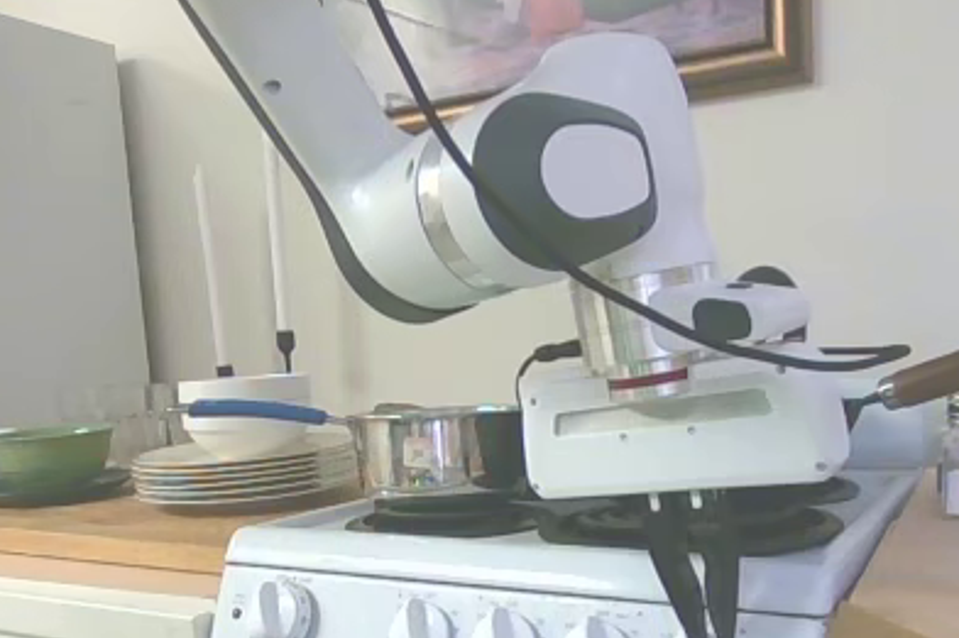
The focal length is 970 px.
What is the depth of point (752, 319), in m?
0.494
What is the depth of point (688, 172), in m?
0.521
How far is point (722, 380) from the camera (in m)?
0.523
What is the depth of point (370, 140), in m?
0.531
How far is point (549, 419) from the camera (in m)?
0.600
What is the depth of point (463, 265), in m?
0.479
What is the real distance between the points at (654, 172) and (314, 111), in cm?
17.9
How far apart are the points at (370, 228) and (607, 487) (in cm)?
20.5
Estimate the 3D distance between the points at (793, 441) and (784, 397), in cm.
2.4
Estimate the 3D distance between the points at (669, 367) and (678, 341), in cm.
2.4
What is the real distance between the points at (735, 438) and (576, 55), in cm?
21.8
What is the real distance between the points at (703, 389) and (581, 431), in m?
0.086
